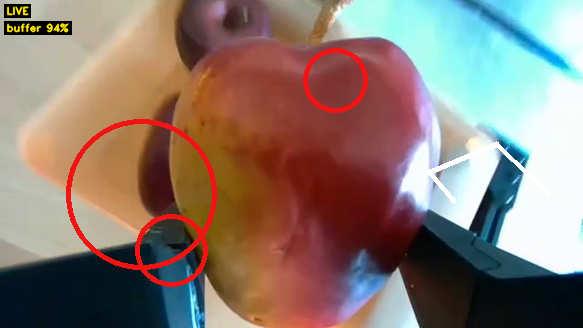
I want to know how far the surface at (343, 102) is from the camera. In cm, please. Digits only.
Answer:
6.7
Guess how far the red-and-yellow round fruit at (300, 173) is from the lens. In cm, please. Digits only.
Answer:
6.5
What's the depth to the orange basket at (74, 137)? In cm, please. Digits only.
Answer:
22.0
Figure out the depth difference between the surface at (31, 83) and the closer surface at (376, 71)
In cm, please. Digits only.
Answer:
15.1
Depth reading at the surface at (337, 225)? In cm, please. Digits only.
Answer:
7.1
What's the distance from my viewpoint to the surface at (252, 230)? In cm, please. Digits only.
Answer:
7.2
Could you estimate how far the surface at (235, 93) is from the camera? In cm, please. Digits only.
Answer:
6.7
